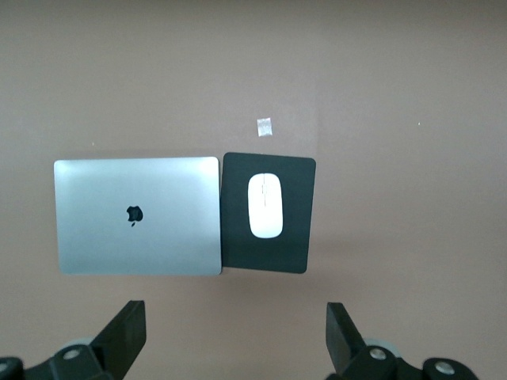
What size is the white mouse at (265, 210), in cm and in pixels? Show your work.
Real size ≈ 11.3 cm
Endpoints: (265, 173), (265, 237)
Size in the image = 237 − 173 = 64 px
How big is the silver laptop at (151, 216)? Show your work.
Real size ≈ 29.9 cm
Endpoints: (56, 219), (219, 215)
Size in the image = √((219 − 56)² + (219 − 215)²) = 163 px
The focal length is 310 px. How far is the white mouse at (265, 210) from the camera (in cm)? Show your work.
Depth = focal length × real size ÷ size in the image = 310 × 11.3 ÷ 64 = 54.7 cm
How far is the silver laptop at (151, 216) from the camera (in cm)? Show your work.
Depth = focal length × real size ÷ size in the image = 310 × 29.9 ÷ 163 = 56.9 cm
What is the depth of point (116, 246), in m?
0.554
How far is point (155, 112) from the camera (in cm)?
54.4
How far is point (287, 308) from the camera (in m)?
0.555
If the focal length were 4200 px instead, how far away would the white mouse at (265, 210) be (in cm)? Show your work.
Depth = focal length × real size ÷ size in the image = 4200 × 11.3 ÷ 64 = 741.6 cm
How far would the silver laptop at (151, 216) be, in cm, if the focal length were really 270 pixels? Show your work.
Depth = focal length × real size ÷ size in the image = 270 × 29.9 ÷ 163 = 49.5 cm
